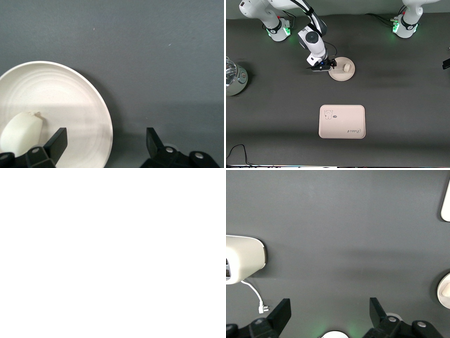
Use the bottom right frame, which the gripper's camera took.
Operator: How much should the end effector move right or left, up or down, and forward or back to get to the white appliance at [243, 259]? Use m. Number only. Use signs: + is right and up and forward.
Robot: (-0.292, 0.027, 0.264)
